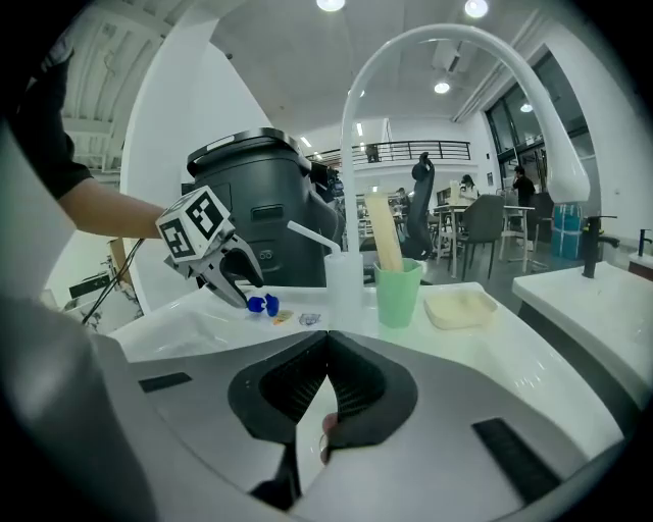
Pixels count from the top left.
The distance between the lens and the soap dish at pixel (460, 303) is 0.21 m.
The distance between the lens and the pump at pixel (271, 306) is 0.27 m.
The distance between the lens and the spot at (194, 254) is 0.16 m.
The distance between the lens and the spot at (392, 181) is 4.86 m.
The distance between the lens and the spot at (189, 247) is 0.15 m.
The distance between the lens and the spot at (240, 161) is 0.51 m.
